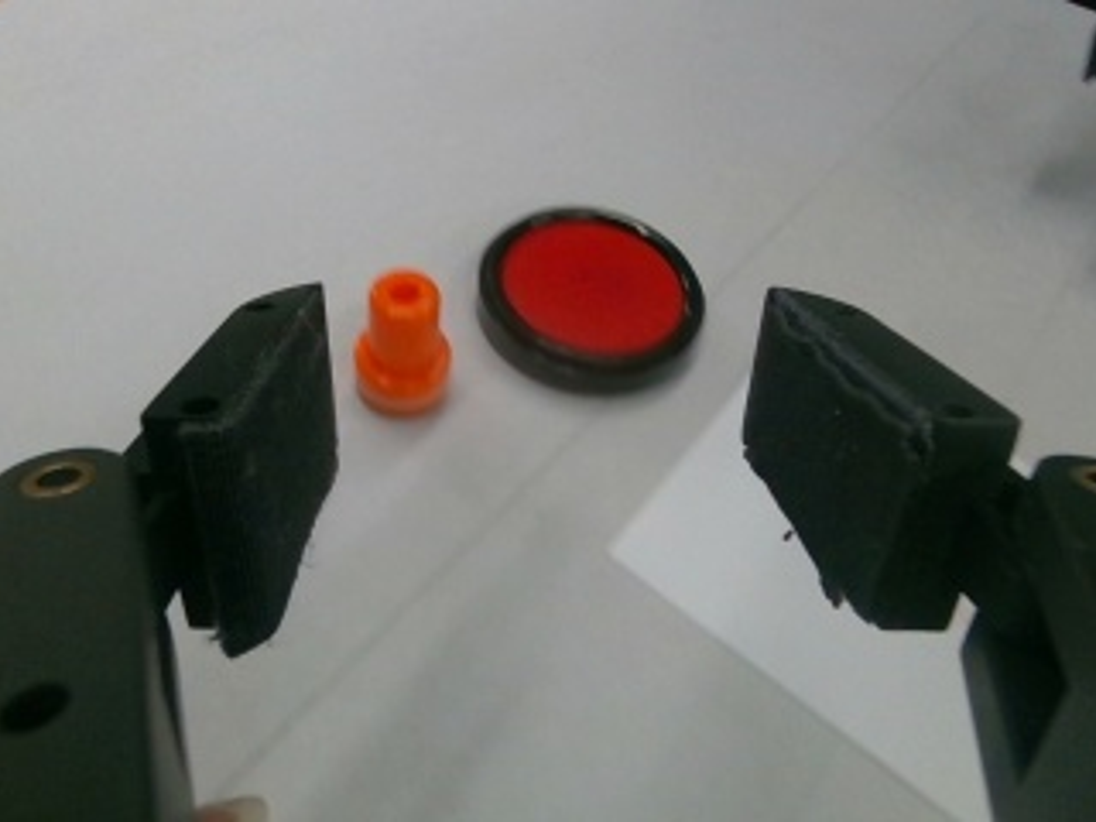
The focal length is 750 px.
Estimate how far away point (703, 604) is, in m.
0.180
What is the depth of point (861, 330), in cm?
9.8
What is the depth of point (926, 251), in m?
0.269
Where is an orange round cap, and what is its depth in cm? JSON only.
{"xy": [405, 351], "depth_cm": 18.9}
